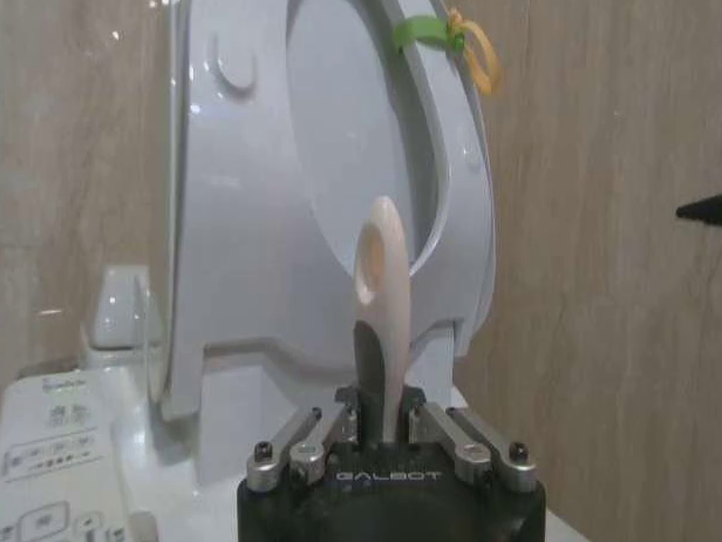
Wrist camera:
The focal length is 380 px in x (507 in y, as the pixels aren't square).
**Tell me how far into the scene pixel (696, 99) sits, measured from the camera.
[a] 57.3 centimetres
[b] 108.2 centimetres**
a

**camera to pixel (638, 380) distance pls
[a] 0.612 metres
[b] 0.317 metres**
a

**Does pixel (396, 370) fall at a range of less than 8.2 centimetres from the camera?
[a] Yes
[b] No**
b

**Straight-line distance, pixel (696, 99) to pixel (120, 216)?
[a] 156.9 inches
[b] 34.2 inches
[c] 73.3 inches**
b

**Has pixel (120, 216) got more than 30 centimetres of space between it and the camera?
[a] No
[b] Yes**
b

